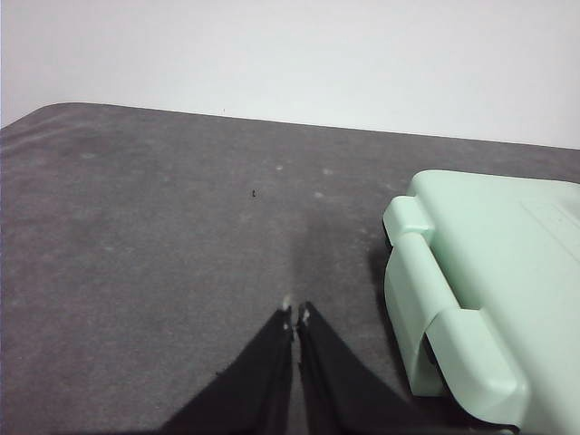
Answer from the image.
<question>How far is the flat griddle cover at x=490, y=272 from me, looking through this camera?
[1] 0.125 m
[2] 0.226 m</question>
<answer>2</answer>
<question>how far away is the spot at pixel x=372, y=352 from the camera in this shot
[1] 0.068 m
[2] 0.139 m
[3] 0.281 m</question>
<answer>3</answer>
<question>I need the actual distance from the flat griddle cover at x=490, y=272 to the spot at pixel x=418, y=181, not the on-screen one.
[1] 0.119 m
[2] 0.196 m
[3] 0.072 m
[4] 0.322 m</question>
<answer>1</answer>
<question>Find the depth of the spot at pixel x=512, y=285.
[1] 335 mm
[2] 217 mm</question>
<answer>2</answer>
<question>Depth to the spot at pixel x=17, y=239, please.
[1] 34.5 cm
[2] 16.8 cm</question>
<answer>1</answer>
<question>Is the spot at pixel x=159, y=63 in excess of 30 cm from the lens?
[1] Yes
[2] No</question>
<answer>1</answer>
